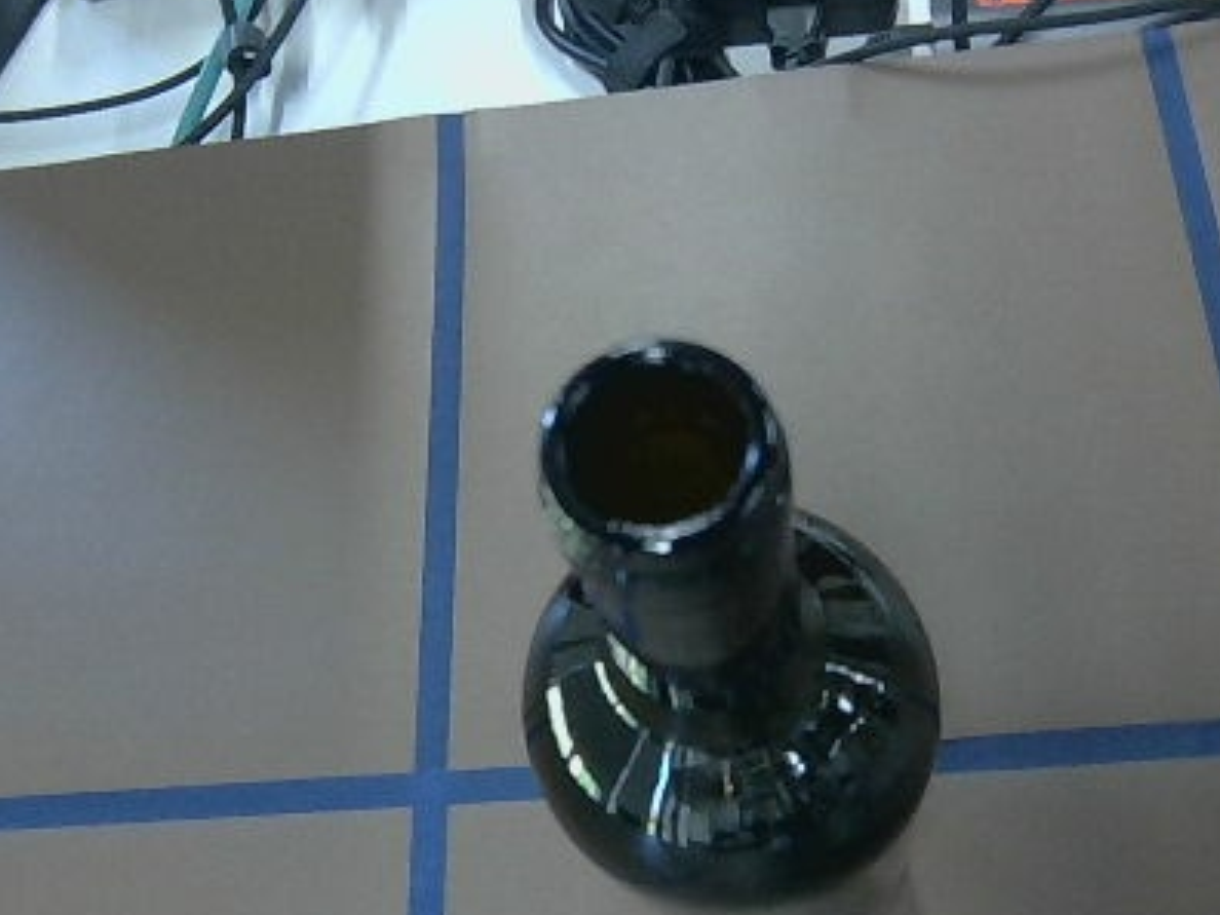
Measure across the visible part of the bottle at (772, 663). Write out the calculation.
Actual size ≈ 6.9 cm
Edges: (530, 647), (936, 674)
Size in pixels = √((936 - 530)² + (674 - 647)²) = 407 px
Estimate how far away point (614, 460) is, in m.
0.163
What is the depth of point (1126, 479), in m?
0.412
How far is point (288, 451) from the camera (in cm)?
45.5
